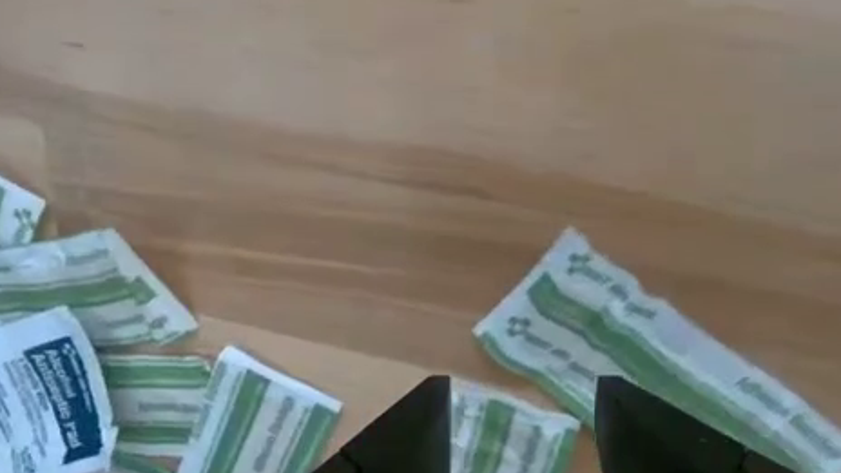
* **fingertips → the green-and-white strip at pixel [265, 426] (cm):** 9
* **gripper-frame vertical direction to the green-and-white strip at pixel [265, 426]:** down
